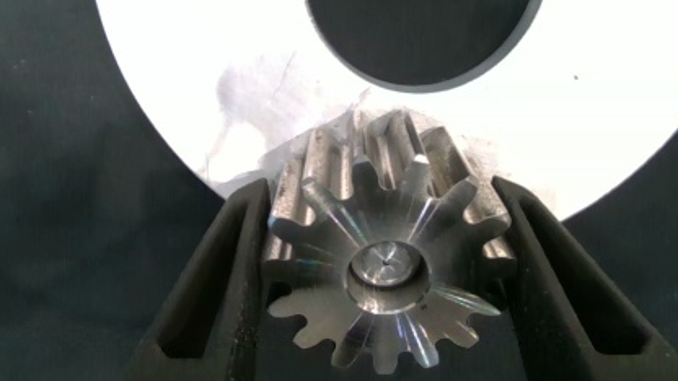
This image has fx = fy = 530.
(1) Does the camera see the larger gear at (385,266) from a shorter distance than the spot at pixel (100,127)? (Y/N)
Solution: Y
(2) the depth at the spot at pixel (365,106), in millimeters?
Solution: 123
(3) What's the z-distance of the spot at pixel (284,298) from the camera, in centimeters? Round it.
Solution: 10
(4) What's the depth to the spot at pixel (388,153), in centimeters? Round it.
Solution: 11
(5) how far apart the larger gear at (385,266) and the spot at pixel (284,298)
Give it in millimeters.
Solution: 21
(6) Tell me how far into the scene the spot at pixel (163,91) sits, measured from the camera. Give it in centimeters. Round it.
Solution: 12
